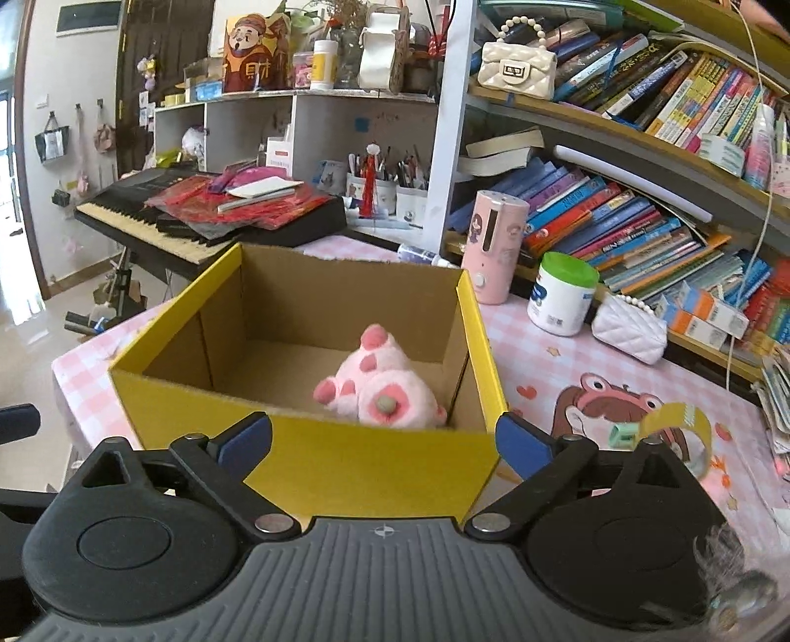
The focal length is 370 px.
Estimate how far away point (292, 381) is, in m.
0.36
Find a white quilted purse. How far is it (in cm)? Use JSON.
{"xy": [630, 331], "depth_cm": 44.5}
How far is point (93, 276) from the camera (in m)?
1.95
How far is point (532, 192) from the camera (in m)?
0.59
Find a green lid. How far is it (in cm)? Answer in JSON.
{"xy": [570, 268], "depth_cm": 46.3}
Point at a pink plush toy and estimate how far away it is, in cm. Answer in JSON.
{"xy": [380, 395], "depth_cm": 25.7}
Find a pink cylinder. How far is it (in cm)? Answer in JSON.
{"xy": [496, 247], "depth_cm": 49.9}
